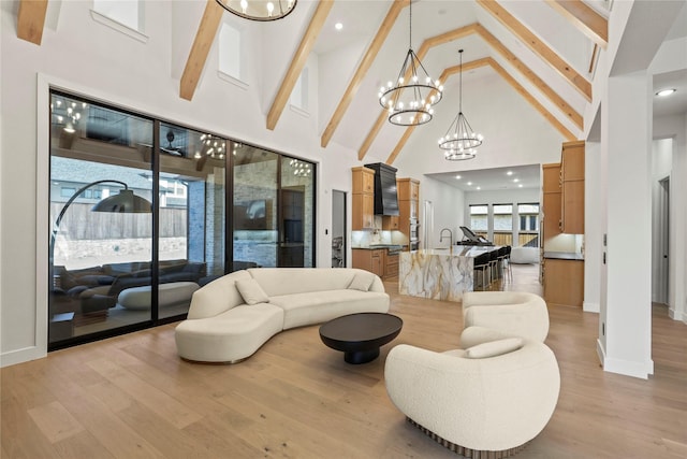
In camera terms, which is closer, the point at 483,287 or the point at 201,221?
the point at 201,221

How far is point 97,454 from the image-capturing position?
6.35ft

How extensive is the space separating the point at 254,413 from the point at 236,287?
2.03 meters

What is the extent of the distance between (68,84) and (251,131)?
2.69 m

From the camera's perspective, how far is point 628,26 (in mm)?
2512

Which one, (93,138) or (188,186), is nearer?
(93,138)

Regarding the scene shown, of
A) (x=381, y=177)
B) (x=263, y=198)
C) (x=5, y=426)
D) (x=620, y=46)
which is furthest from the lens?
(x=381, y=177)

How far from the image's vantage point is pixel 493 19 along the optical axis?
20.8ft

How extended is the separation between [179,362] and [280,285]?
5.65 feet

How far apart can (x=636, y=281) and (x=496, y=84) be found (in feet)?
27.1

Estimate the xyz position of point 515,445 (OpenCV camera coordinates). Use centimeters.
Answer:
(100, 125, 181)

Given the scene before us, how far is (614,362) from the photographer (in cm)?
307

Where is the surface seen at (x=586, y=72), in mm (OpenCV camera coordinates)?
(3688, -2377, 4719)

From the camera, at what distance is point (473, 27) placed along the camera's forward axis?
23.3 ft

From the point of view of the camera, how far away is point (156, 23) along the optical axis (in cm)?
438

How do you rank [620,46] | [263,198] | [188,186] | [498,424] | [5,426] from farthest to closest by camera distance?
1. [263,198]
2. [188,186]
3. [620,46]
4. [5,426]
5. [498,424]

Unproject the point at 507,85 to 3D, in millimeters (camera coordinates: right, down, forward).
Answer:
(4871, -4280, 9258)

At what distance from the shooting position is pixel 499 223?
15000 millimetres

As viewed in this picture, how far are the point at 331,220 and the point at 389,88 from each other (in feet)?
11.8

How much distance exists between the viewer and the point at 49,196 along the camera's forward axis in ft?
11.6

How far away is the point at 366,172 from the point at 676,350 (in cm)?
690

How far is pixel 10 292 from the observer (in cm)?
321
